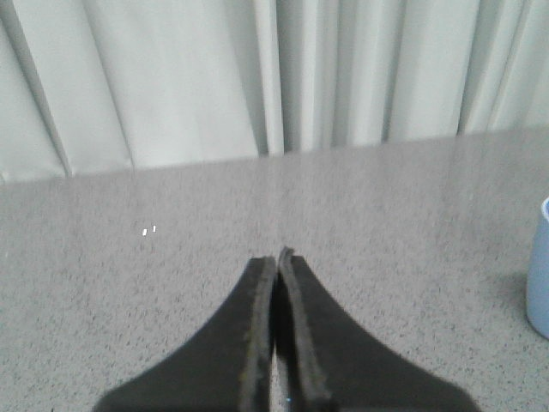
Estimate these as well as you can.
Input: Is the point at (159, 154) located more distant from the camera compared to the point at (432, 227)? Answer yes or no.
Output: Yes
Input: Tell me how much more distant the point at (302, 106) is than the point at (59, 305). A rough figure will do. Spell it out.
Output: Twenty-eight centimetres
Input: Distance, the point at (399, 134) to the point at (432, 227)? A rough figure will do. Spell it out.
Output: Thirty centimetres
Input: How much distance separates the camera from the point at (93, 124)? A rough figure will do. Spell it out.
Output: Sixty centimetres
Input: What's the z-distance of the point at (399, 134) from the camera? A rough figure will do. Spell it out.
Output: Seventy-five centimetres
Input: What's the z-distance of the point at (268, 385) from the camera? A rough figure will do. Spell it out.
Output: Eight centimetres
